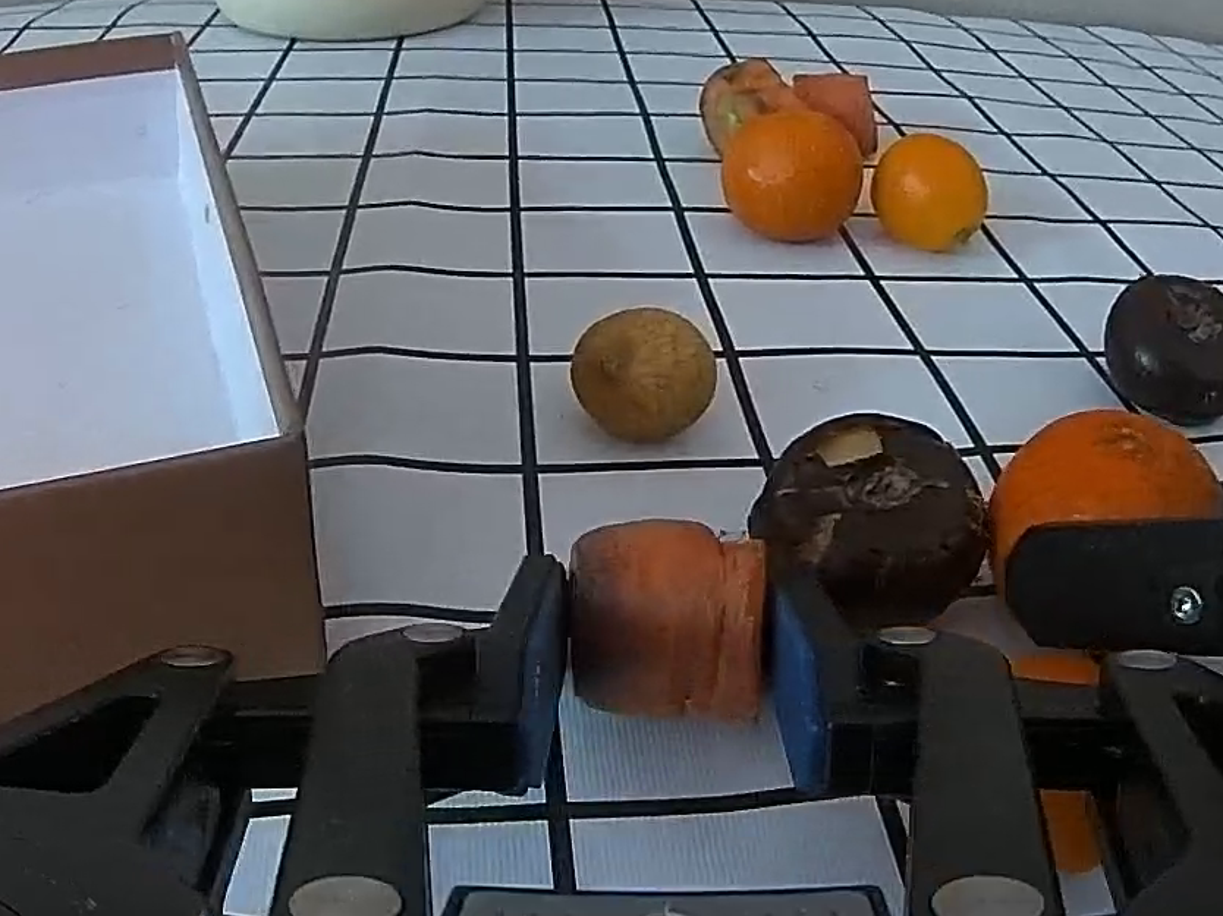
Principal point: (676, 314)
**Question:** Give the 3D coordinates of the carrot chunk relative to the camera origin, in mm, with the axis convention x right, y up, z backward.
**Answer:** 0, -36, -135

